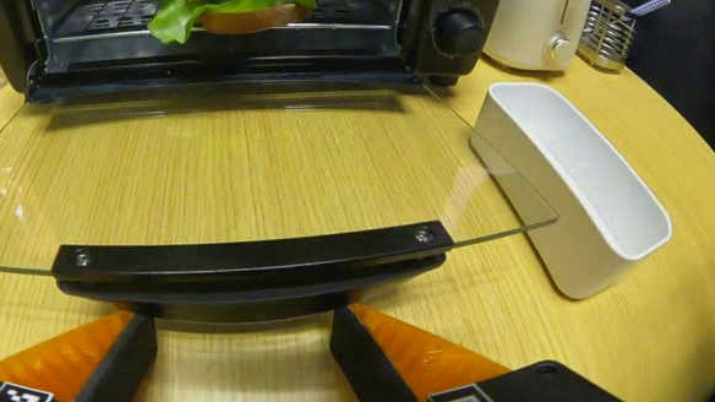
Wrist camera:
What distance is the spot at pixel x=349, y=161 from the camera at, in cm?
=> roughly 22.1 cm
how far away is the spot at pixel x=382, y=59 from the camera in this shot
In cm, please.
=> roughly 24.7 cm
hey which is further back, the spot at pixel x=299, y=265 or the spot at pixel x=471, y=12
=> the spot at pixel x=471, y=12
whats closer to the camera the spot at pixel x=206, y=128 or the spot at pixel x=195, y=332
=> the spot at pixel x=195, y=332
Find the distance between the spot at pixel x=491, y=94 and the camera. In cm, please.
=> roughly 21.2 cm
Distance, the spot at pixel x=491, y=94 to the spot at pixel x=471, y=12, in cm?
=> roughly 7.0 cm
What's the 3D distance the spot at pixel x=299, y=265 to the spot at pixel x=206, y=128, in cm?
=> roughly 14.3 cm
